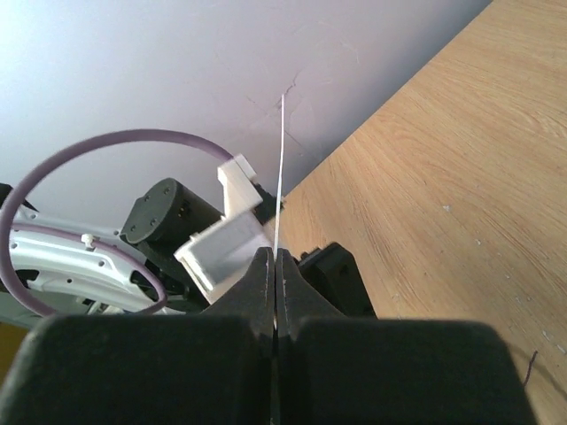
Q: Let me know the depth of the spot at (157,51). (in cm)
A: about 59 cm
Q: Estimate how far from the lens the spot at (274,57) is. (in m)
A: about 0.64 m
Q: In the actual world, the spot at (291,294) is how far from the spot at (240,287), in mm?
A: about 16 mm
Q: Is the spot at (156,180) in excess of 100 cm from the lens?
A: no
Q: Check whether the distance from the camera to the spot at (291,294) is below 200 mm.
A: yes
